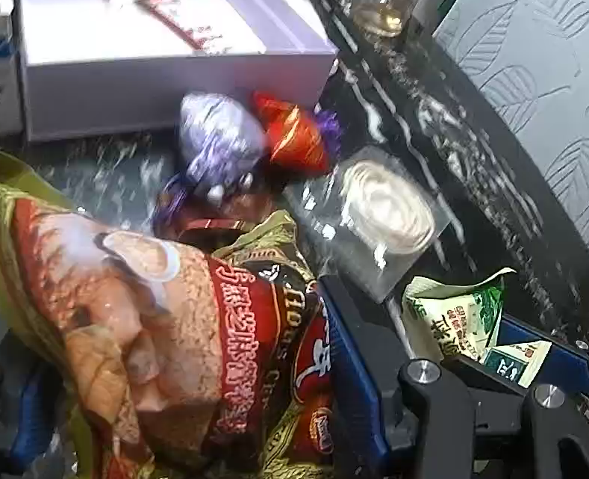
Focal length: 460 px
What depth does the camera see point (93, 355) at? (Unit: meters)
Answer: 0.060 m from the camera.
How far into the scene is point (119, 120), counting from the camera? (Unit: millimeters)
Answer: I'd estimate 272 mm.
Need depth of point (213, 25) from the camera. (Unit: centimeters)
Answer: 37.7 cm.
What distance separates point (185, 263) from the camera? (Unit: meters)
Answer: It's 0.072 m away.
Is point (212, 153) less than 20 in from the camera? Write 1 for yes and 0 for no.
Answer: 1
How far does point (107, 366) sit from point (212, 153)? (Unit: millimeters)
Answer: Close to 201 mm.
